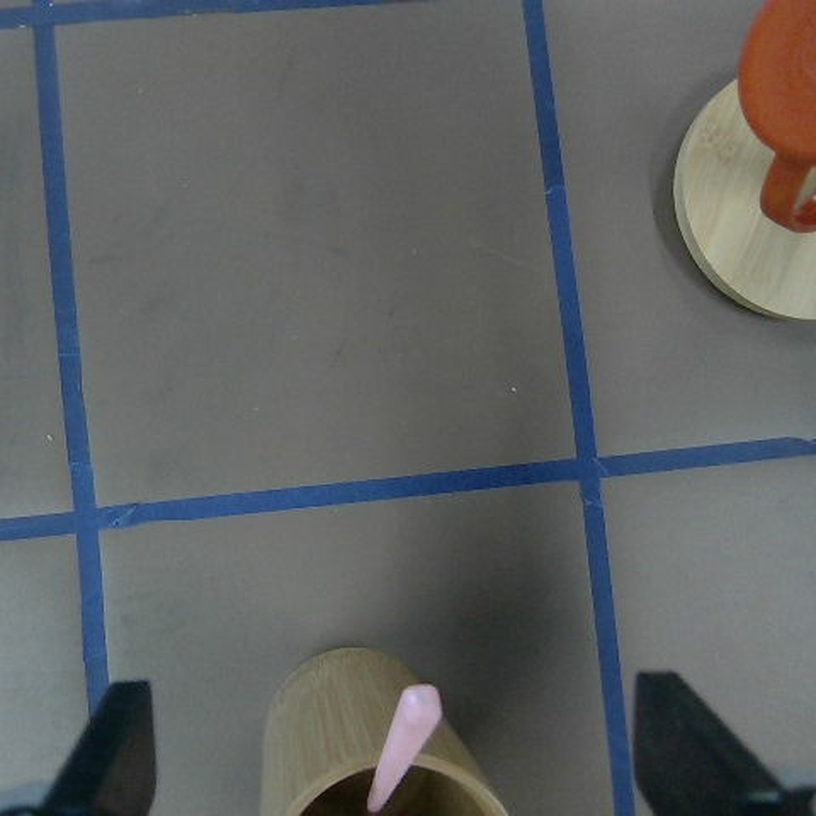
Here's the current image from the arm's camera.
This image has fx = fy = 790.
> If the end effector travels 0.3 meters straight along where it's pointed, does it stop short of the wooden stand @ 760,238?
No.
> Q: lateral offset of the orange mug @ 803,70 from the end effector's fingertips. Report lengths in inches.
5 inches right to line up with the orange mug @ 803,70.
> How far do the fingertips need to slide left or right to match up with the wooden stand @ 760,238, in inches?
Just about 8 inches right.
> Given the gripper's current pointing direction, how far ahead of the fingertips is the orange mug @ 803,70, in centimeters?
Approx. 10 centimeters.
